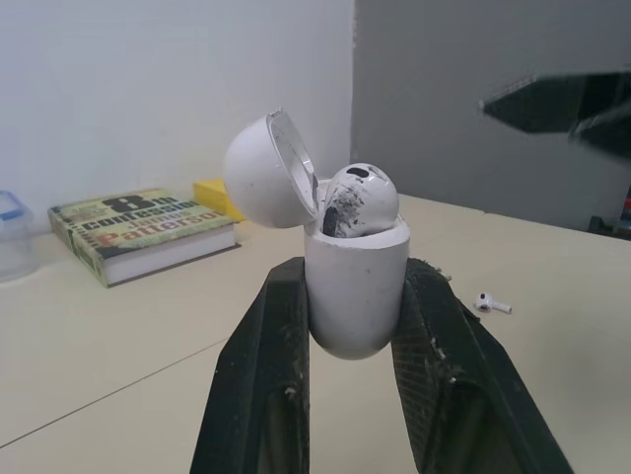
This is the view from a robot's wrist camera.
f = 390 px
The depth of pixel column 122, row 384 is 26 centimetres.
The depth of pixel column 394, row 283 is 7 centimetres.
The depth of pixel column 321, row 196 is 7 centimetres.
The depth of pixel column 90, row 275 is 42 centimetres.
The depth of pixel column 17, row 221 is 40 centimetres.
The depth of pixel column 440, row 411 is 6 centimetres.
